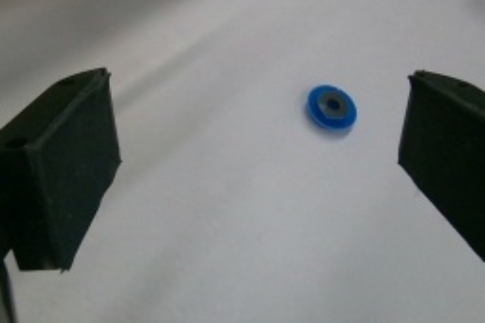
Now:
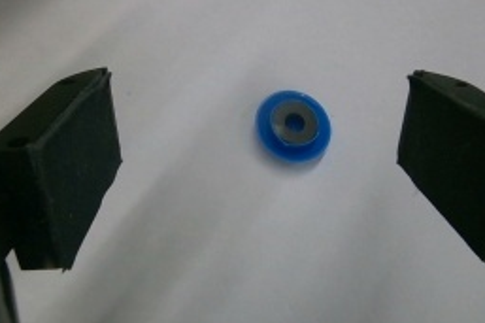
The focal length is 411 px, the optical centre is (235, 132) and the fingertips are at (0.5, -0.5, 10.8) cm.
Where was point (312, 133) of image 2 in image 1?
[345, 112]
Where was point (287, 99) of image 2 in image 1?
[327, 90]
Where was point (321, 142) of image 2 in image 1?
[351, 119]
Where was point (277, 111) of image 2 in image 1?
[321, 96]
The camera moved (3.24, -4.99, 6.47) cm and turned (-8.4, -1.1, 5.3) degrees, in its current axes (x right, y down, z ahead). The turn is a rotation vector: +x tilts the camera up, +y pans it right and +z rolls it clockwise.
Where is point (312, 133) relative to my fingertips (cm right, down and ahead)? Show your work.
Same point in image 1: (345, 112)
Lens distortion: small
With the camera's turn undone = (345, 112) rotated by (8.4, 1.1, -5.3) degrees = (351, 40)
Parallax in y = 40 − 133 = -93 px
Pixels from centre = 40 − 132 = -92 px
Depth = (focal length × move down − pixels from centre × move ahead) ÷ parallax = (411 × (-4.99) − (-92) × 6.47) ÷ (-93) = (-2050.89 − (-595.24)) ÷ (-93) = -1455.65 ÷ (-93) = 15.7 cm
Right of the camera = (x − centre x) × depth ÷ focal length = (312 − 235) × 15.7 ÷ 411 = 2.9 cm
Down from the camera = (y − centre y) × depth ÷ focal length = (133 − 132) × 15.7 ÷ 411 = 0.0 cm
From the fingertips = (right, down, depth) − fingertips = (2.9, 0.0, 15.7) − (0.5, -0.5, 10.8) = (2.4, 0.5, 4.9) cm
If I closed now, would that point be between the fingertips? no
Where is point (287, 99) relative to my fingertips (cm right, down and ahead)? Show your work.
Same point in image 1: (327, 90)
Lens distortion: small
With the camera's turn undone = (327, 90) rotated by (8.4, 1.1, -5.3) degrees = (331, 18)
Parallax in y = 18 − 99 = -81 px
Pixels from centre = 18 − 132 = -114 px
Depth = (focal length × move down − pixels from centre × move ahead) ÷ parallax = (411 × (-4.99) − (-114) × 6.47) ÷ (-81) = (-2050.89 − (-737.58)) ÷ (-81) = -1313.31 ÷ (-81) = 16.2 cm
Right of the camera = (x − centre x) × depth ÷ focal length = (287 − 235) × 16.2 ÷ 411 = 2.0 cm
Down from the camera = (y − centre y) × depth ÷ focal length = (99 − 132) × 16.2 ÷ 411 = -1.3 cm
From the fingertips = (right, down, depth) − fingertips = (2.0, -1.3, 16.2) − (0.5, -0.5, 10.8) = (1.5, -0.8, 5.4) cm
If I closed now, would that point be between the fingertips? no
